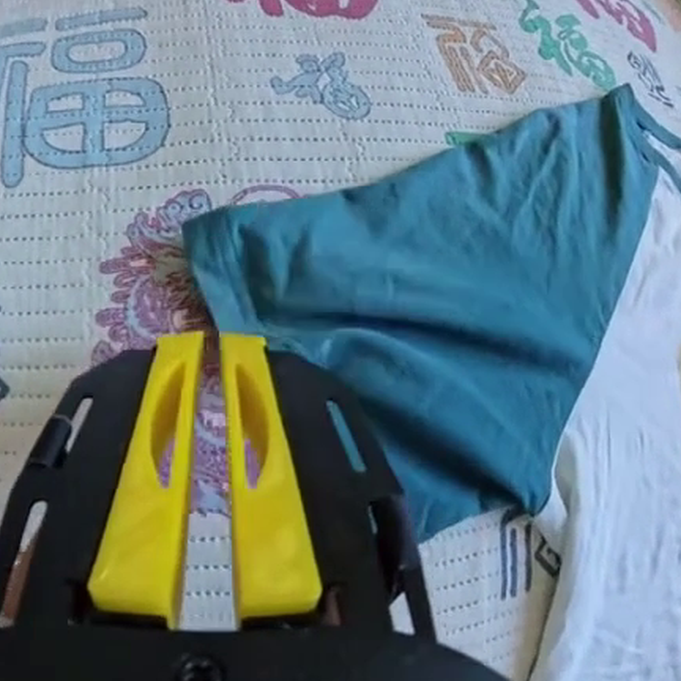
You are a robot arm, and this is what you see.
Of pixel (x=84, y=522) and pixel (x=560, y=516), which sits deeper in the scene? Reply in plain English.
Pixel (x=560, y=516) is more distant.
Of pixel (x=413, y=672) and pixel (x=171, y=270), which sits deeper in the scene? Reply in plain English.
Pixel (x=171, y=270) is more distant.
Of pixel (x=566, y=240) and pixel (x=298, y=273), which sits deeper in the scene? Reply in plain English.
Pixel (x=566, y=240) is more distant.
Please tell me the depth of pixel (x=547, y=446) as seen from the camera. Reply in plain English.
Looks like 232 millimeters.
